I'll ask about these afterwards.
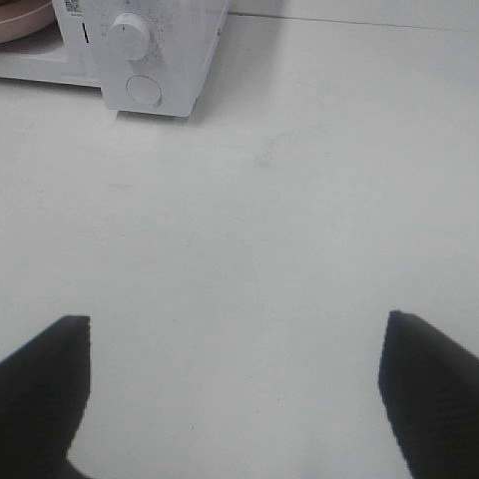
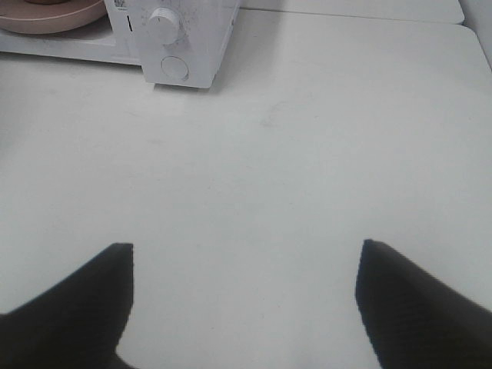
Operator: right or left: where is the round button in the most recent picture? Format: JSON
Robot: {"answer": "left"}
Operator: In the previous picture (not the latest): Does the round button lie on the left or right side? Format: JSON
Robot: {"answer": "left"}
